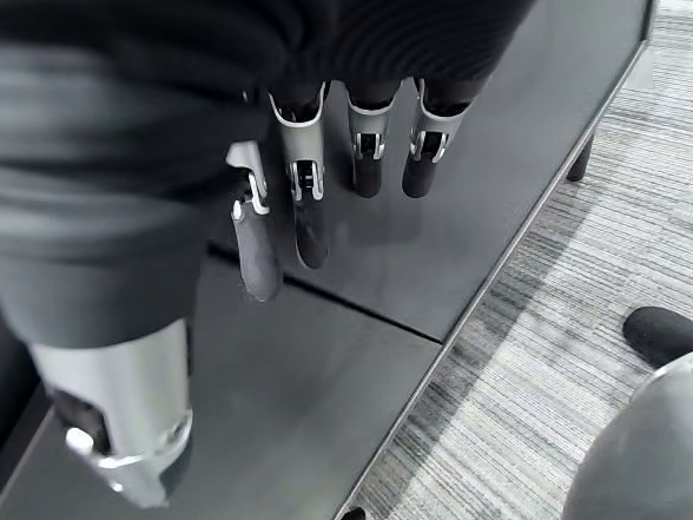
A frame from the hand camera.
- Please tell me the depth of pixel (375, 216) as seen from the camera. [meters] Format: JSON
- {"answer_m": 0.203}
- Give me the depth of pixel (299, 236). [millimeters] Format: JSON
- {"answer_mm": 147}
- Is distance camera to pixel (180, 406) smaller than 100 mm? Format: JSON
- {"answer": true}
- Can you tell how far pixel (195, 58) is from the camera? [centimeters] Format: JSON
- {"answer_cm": 5.1}
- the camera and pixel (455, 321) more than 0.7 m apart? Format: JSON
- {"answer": false}
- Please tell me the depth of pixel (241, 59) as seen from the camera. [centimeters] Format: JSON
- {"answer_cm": 5.6}
